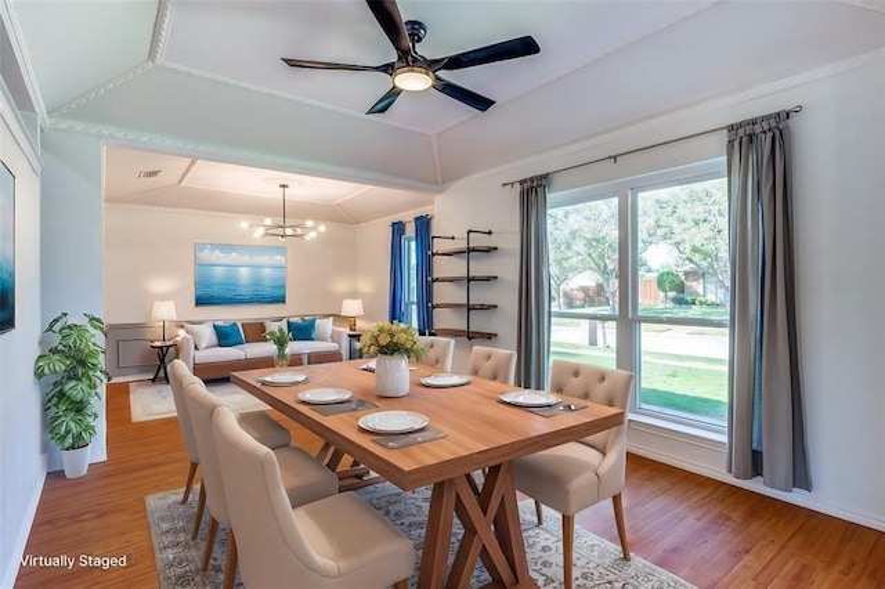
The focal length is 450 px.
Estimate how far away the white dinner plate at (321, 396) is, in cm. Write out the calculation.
Edge pixels: (297, 396), (352, 396)
Real size ≈ 27.2 cm
Size in pixels = 352 - 297 = 55 px
Distance from the camera = focal length × real size / size in pixels = 450 × 27.2 / 55 = 222.5 cm
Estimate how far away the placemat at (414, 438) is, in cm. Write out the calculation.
Edge pixels: (378, 444), (444, 433)
Real size ≈ 24.5 cm
Size in pixels = √((444 - 378)² + (444 - 433)²) = 67 px
Distance from the camera = focal length × real size / size in pixels = 450 × 24.5 / 67 = 164.6 cm
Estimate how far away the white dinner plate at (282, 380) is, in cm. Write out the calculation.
Edge pixels: (257, 380), (308, 378)
Real size ≈ 29.8 cm
Size in pixels = √((308 - 257)² + (380 - 378)²) = 51 px
Distance from the camera = focal length × real size / size in pixels = 450 × 29.8 / 51 = 262.9 cm
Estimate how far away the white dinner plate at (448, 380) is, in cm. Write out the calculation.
Edge pixels: (419, 380), (470, 380)
Real size ≈ 29.8 cm
Size in pixels = 470 - 419 = 51 px
Distance from the camera = focal length × real size / size in pixels = 450 × 29.8 / 51 = 262.9 cm
